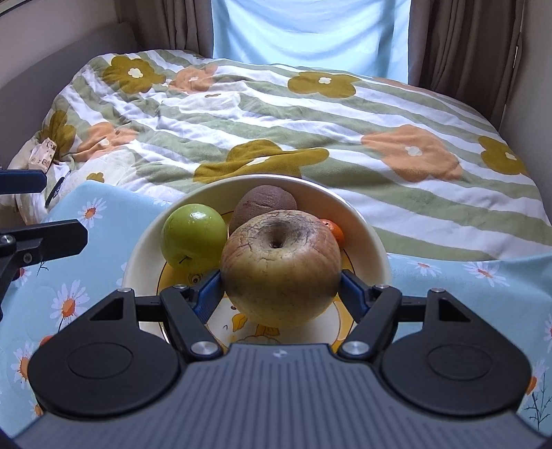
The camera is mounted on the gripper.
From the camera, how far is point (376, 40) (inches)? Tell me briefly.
Depth: 41.5 inches.
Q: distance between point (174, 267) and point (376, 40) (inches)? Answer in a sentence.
It's about 55.6 inches.
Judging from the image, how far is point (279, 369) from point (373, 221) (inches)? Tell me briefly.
~18.0 inches
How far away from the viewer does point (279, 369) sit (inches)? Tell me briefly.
Estimated at 2.0 inches.
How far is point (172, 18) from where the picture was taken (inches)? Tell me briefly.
41.5 inches, roughly.
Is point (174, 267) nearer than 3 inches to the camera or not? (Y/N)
N
